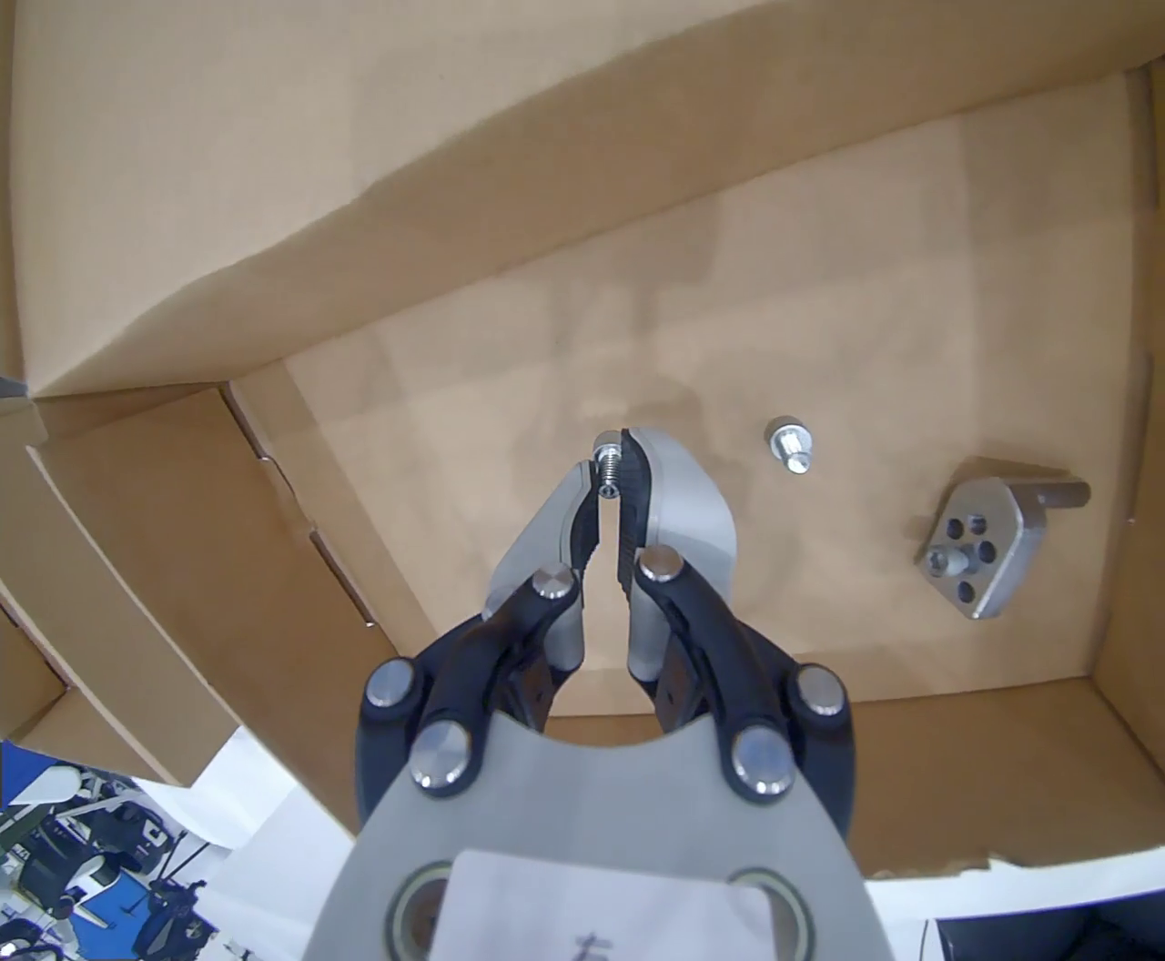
### If you measured the metal bracket with a tape, what would you get along its longest side? Roughly is fine.
45 mm

### What's the z-distance of the metal bracket from the camera? Roughly is fine.
125 mm

### Using depth, how far is the loose bolt at (792, 445) from the small threaded bolt at (608, 470)? Roughly is fine.
59 mm

